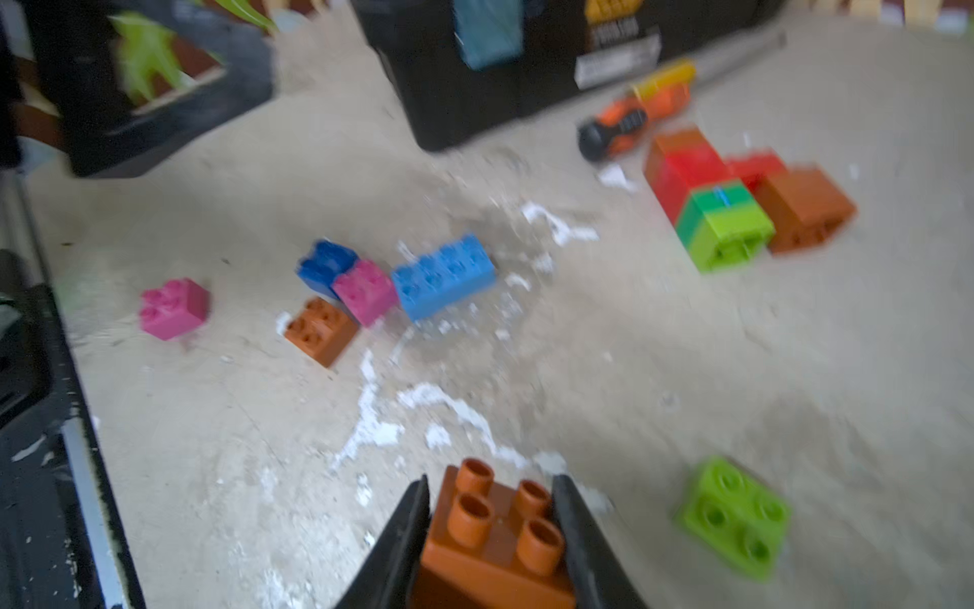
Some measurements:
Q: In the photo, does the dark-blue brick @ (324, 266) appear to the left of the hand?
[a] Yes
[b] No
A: [a]
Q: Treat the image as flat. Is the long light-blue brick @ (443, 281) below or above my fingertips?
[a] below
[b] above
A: [b]
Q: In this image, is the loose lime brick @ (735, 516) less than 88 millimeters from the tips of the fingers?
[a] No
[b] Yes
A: [a]
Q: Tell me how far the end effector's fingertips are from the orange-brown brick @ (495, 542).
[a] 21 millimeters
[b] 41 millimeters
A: [a]
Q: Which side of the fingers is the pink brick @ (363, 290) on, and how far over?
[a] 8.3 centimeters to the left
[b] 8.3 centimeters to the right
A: [a]
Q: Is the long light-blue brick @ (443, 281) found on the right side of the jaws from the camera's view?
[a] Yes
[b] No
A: [b]
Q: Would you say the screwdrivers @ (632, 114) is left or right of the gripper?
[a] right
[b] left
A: [a]
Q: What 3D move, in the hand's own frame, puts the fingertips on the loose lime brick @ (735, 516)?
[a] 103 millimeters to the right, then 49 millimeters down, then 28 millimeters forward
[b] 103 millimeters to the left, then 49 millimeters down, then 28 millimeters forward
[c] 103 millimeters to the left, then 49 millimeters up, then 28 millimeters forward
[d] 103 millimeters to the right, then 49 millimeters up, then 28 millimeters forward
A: [a]
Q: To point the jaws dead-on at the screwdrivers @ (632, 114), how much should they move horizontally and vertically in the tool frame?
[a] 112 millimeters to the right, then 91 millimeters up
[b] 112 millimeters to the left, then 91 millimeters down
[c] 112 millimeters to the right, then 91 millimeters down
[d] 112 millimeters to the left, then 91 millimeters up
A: [a]
